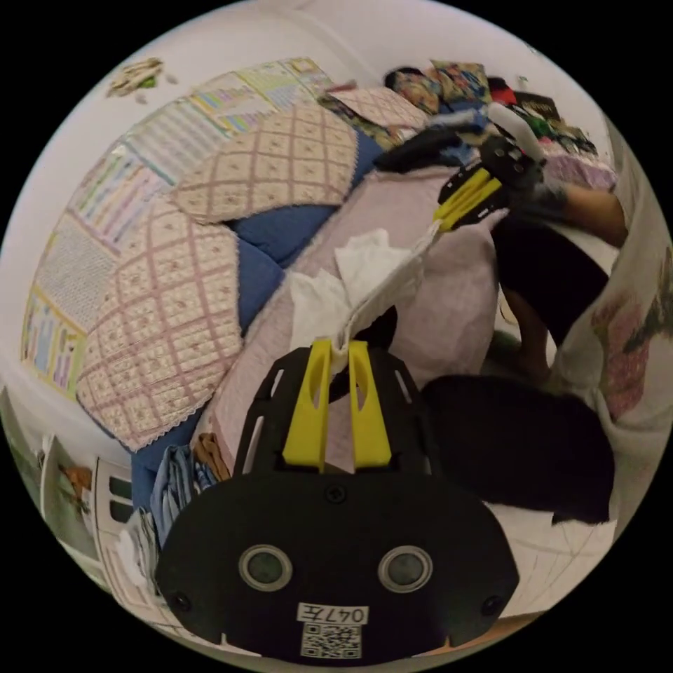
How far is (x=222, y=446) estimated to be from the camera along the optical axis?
49.4cm

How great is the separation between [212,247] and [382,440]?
2.628 ft

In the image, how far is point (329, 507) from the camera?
0.139 ft

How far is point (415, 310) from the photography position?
1.281 ft

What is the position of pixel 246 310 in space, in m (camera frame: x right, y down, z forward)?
(-0.340, -0.113, 0.675)

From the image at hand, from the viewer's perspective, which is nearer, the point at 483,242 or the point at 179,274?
the point at 483,242

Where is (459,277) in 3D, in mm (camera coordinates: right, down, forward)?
(266, -139, 371)

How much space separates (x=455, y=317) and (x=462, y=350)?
2.68 inches

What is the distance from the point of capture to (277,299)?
0.710 metres

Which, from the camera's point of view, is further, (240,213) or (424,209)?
(240,213)

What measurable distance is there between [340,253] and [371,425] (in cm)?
62.2

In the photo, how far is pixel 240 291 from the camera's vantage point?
0.646 metres

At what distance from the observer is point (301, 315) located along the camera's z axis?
561 mm

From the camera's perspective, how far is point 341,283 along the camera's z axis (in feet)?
1.786

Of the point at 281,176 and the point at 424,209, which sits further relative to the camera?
the point at 281,176

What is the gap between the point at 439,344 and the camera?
338 millimetres

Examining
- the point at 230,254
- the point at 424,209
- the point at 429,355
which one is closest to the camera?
the point at 429,355

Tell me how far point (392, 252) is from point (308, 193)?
505mm

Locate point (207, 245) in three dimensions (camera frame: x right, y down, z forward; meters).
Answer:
(-0.483, -0.352, 0.577)

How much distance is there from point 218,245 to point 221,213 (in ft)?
0.465

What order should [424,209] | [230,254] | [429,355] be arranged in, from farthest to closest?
[230,254] > [424,209] > [429,355]

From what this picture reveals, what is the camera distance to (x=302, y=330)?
53.0 centimetres

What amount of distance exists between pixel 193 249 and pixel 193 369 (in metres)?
0.435
